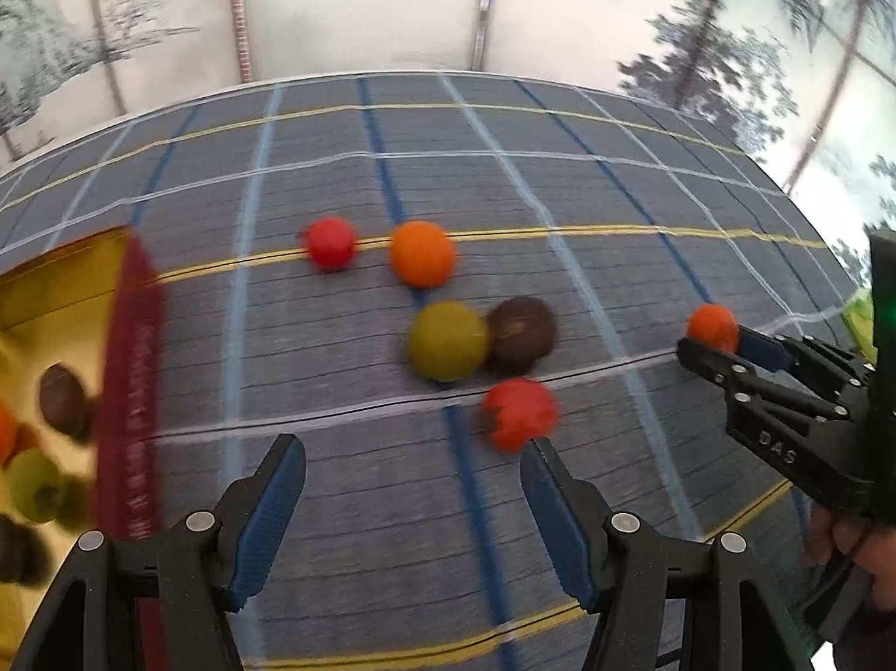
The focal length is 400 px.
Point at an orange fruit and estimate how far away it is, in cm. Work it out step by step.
Position in the image: (421, 252)
Opposite edges: (422, 221), (422, 288)
Span in pixels = 288 − 221 = 67 px
Real span ≈ 3.7 cm
Distance from the camera = focal length × real span / span in pixels = 400 × 3.7 / 67 = 22.1 cm
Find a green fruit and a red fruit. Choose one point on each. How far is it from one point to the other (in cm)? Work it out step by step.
Green fruit: at (447, 338), depth ≈ 17.1 cm
Red fruit: at (327, 237), depth ≈ 21.2 cm
Gap in the image plane ≈ 8.2 cm
Depth gap = 21.2 − 17.1 = 4.1 cm
Straight-line distance = √(gap in the image plane² + depth gap²) = √(8.2² + 4.1²) = 9.2 cm
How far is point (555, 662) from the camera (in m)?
0.115
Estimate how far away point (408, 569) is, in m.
0.140
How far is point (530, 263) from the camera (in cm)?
24.2
